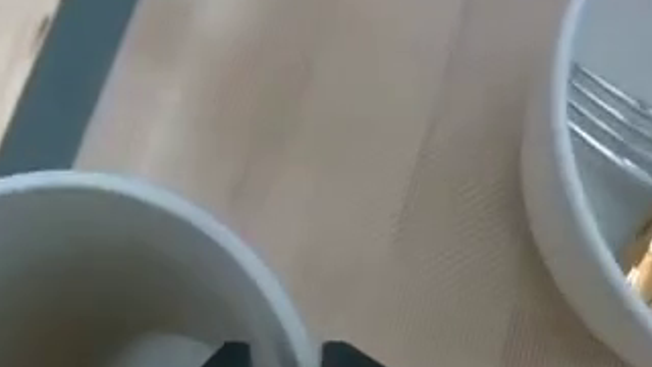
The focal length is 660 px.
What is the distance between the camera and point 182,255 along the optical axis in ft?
0.398

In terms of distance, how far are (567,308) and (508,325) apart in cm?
2.1

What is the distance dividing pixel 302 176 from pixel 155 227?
11.7 centimetres

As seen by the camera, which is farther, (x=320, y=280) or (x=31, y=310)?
(x=320, y=280)

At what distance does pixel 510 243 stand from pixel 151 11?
15.0 cm

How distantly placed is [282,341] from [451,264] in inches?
5.37

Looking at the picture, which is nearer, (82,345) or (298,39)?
(82,345)

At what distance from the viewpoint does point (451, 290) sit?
225 millimetres

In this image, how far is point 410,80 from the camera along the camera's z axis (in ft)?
0.810

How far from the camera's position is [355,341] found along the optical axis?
21.4 cm

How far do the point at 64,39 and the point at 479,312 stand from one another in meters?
0.172

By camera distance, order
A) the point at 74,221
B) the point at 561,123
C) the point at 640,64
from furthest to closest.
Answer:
the point at 640,64 > the point at 561,123 > the point at 74,221

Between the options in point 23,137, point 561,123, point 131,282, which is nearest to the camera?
point 131,282

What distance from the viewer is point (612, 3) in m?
0.208

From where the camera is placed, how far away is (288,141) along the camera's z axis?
23.2cm

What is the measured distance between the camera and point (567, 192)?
0.162 m

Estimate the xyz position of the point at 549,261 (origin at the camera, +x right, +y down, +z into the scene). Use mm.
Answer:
(62, 23, 195)

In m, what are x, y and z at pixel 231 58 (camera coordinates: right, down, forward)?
(-0.034, -0.044, 0.239)

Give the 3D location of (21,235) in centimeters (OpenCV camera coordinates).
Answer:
(-5.6, 0.9, 11.6)

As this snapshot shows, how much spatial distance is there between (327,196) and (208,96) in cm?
5.4

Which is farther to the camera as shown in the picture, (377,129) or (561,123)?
(377,129)

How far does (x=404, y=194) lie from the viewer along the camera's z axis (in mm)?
233

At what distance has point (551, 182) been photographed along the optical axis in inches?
6.77
